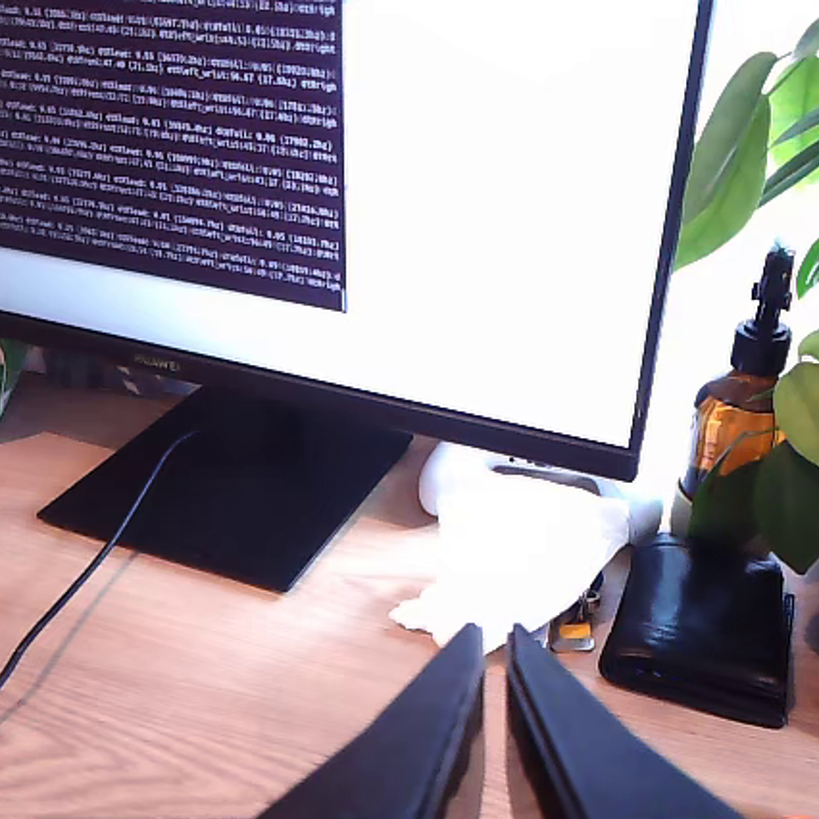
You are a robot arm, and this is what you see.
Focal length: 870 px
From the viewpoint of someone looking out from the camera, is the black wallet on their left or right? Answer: Right
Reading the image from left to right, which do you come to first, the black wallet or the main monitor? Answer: The main monitor
